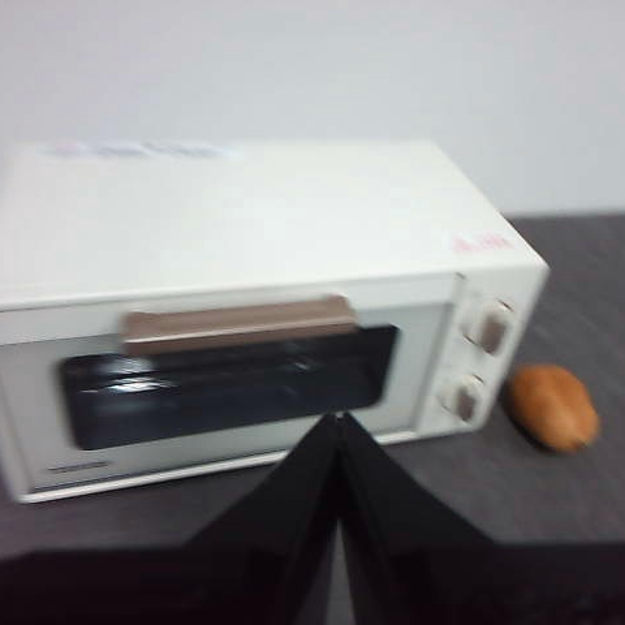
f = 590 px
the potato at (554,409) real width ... 8.9 centimeters
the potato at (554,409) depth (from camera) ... 51.3 centimeters
